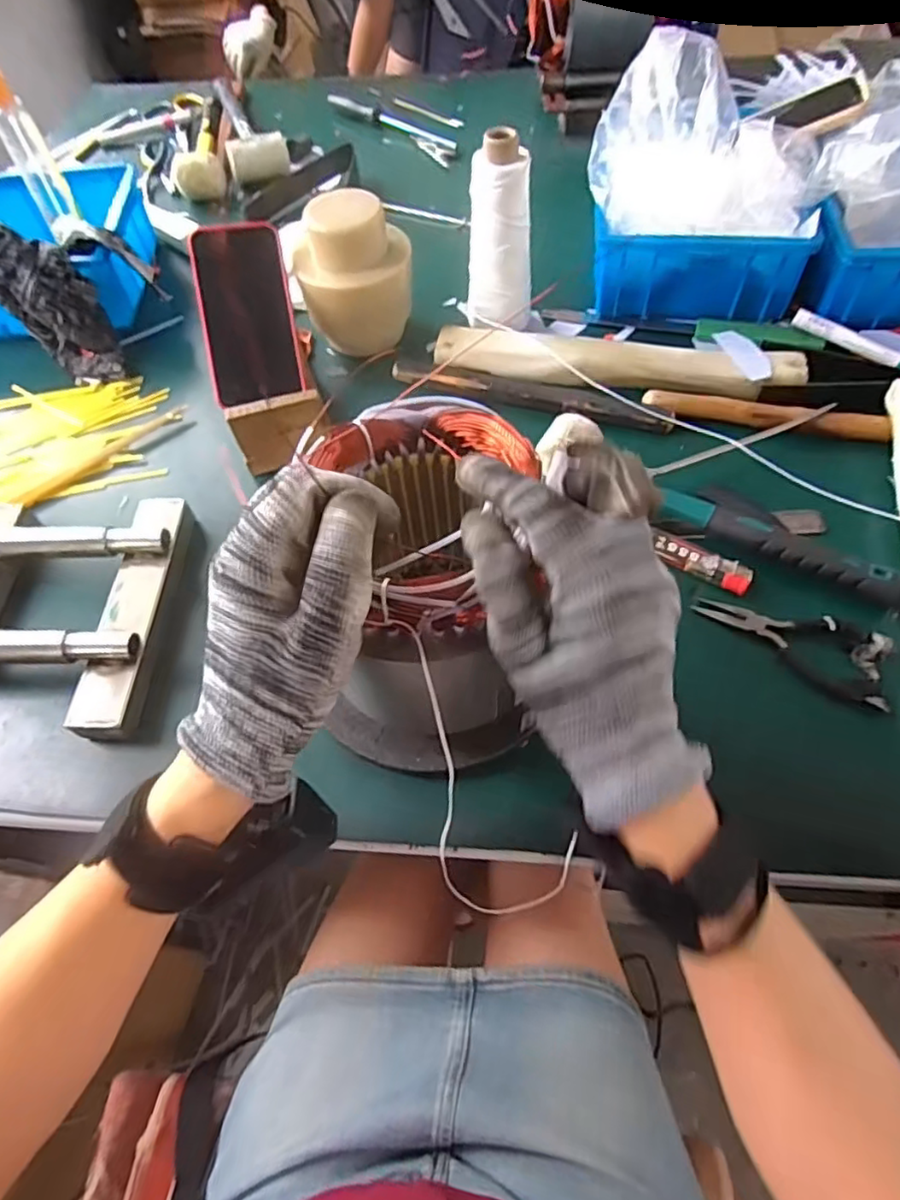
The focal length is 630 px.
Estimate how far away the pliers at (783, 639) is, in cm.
44.1
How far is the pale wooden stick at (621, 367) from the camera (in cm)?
58.7
